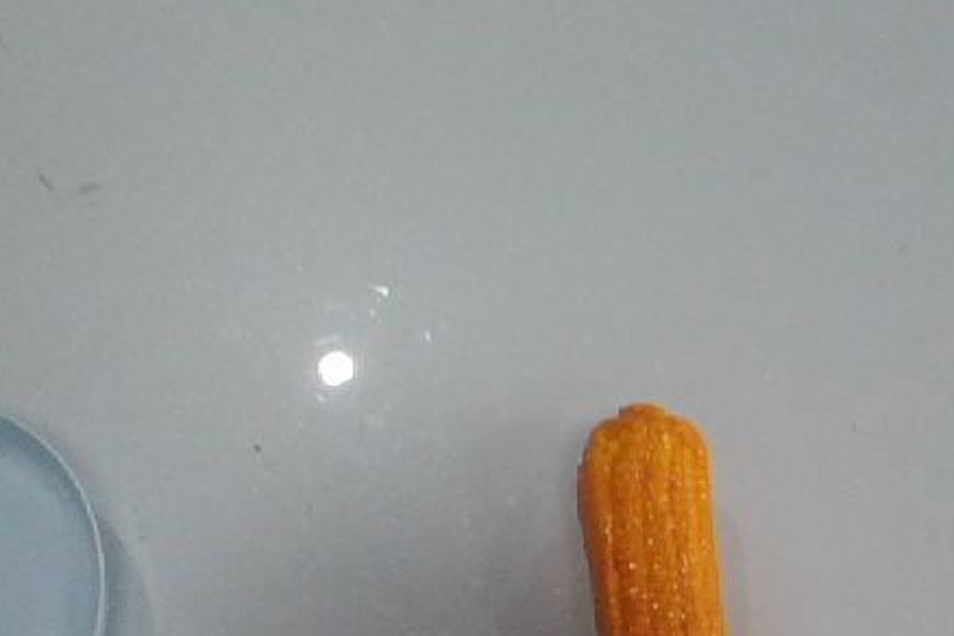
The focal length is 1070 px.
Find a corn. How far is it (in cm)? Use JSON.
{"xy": [645, 478], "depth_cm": 35.8}
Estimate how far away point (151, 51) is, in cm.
50.9
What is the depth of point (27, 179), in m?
0.483
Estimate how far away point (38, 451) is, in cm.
42.2
